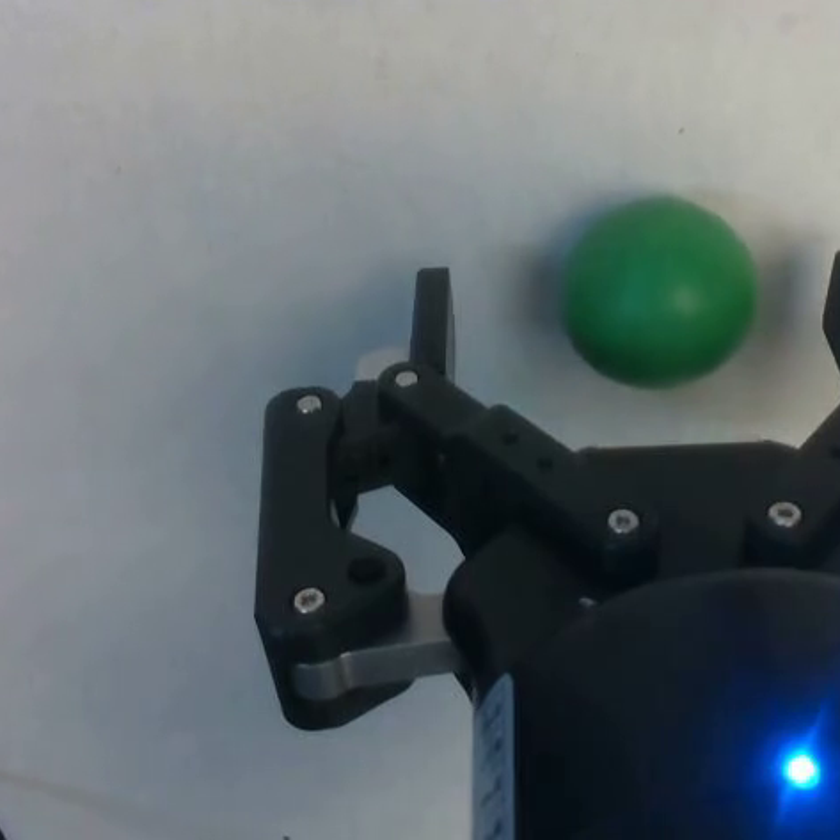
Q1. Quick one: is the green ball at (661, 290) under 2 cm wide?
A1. No

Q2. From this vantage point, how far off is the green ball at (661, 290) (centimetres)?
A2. That's 23 cm.

